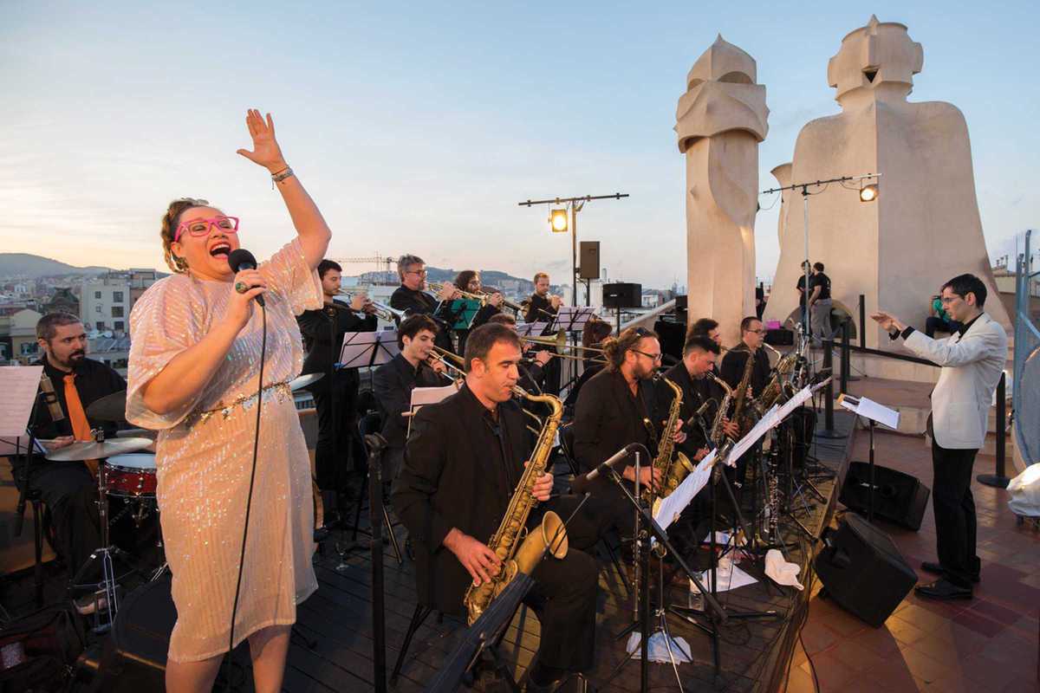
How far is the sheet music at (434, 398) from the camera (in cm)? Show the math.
Opposite edges: (410, 406), (459, 385)
Actual size ≈ 36.6 cm
Apparent size = √((459 − 410)² + (406 − 385)²) = 53 px
Focal length ≈ 560 px
Depth = focal length × actual size / apparent size = 560 × 36.6 / 53 = 386.7 cm
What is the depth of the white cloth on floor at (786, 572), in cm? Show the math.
Opposite edges: (765, 556), (803, 588)
Actual size ≈ 36.1 cm
Apparent size = √((803 − 765)² + (588 − 556)²) = 50 px
Depth = focal length × actual size / apparent size = 560 × 36.1 / 50 = 404.3 cm
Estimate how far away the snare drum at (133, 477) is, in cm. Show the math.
Opposite edges: (104, 475), (156, 475)
Actual size ≈ 31.7 cm
Apparent size = 156 − 104 = 52 px
Depth = focal length × actual size / apparent size = 560 × 31.7 / 52 = 341.4 cm
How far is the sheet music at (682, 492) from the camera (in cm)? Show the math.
Opposite edges: (653, 518), (716, 459)
Actual size ≈ 39.3 cm
Apparent size = √((716 − 653)² + (518 − 459)²) = 86 px
Depth = focal length × actual size / apparent size = 560 × 39.3 / 86 = 255.9 cm
